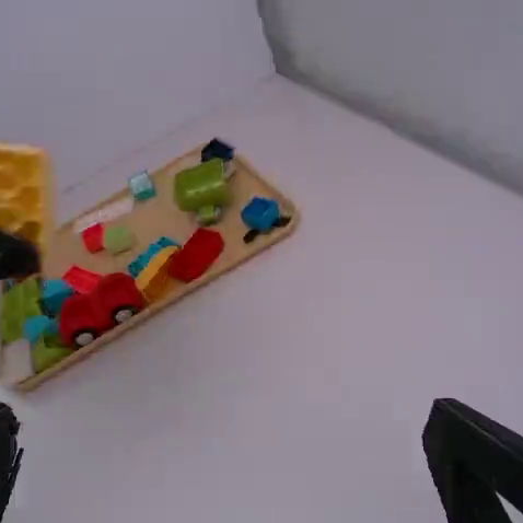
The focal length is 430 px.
If you stood in front of the camera facing into its lens, which hand would be on the side of the red car: left or right?
Answer: right
In a top-to-bottom list of what's in the photo, would the red car be placed after the yellow block at 3,177?
Answer: yes
If you push the red car toward the centre of the photo, on which side of it are you, right or left?
Answer: left
Comparing closeness to the camera, which of these claims is a mistake: the red car is nearer or the yellow block at 3,177 is nearer?
Answer: the red car is nearer
Should a person facing the camera turn right to look at the yellow block at 3,177?
Answer: yes
